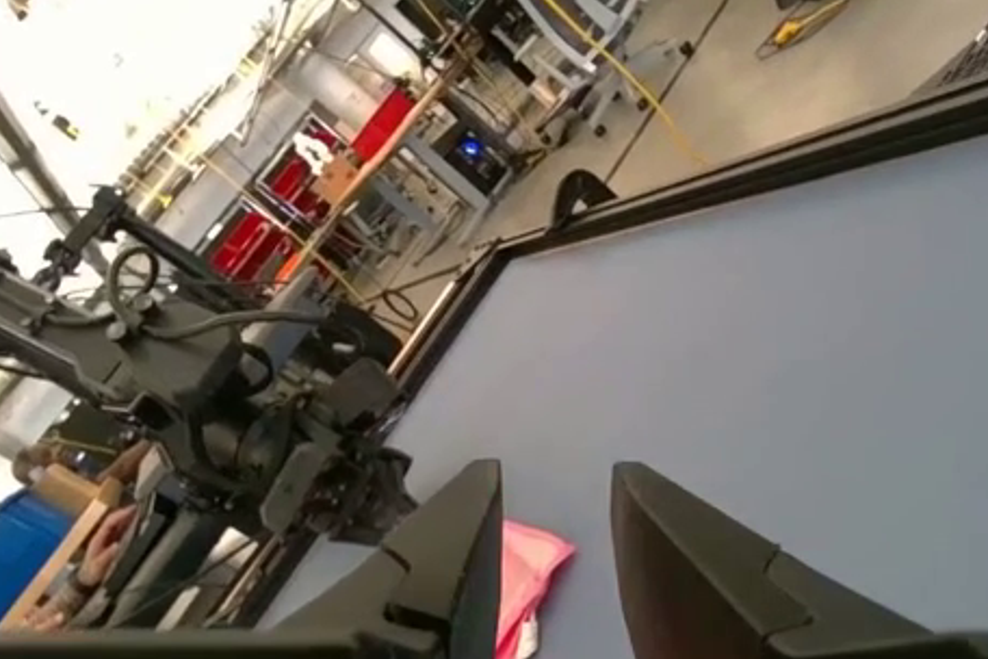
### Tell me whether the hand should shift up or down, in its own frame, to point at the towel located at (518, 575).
down

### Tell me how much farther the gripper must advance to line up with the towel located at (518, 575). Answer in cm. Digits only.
20.7

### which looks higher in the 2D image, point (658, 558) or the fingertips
the fingertips

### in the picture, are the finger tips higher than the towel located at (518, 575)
yes

